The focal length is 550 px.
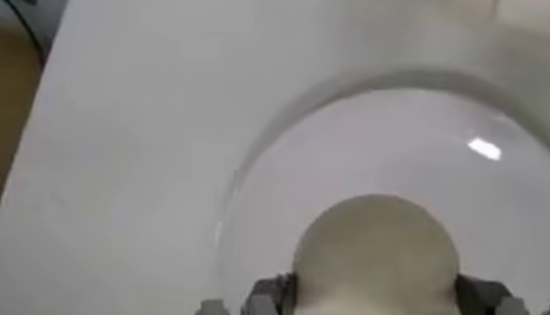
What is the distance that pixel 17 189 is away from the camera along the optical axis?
0.473 m

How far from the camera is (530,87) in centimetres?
43.8

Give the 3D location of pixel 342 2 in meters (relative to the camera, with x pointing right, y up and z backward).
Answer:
(0.057, 0.129, -0.457)

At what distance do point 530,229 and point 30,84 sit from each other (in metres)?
1.100

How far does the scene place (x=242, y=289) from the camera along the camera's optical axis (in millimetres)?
449

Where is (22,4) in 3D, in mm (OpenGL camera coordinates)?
(-438, 269, -1039)

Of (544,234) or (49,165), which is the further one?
(49,165)

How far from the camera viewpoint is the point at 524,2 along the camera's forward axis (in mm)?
254

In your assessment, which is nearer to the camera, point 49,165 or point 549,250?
point 549,250

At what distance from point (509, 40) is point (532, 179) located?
0.117 m

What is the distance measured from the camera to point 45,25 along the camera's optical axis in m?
1.037

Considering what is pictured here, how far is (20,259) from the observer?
1.551 ft

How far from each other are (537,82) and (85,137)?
37.5 cm

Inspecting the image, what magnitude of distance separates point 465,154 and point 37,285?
36.1 centimetres

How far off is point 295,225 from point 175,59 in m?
0.168

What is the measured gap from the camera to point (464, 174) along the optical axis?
433mm

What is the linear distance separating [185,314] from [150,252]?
2.28 inches

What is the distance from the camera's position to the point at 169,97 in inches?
18.43

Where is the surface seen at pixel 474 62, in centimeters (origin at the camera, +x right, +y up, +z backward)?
(16.6, 7.9, -44.4)

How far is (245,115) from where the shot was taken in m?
0.463
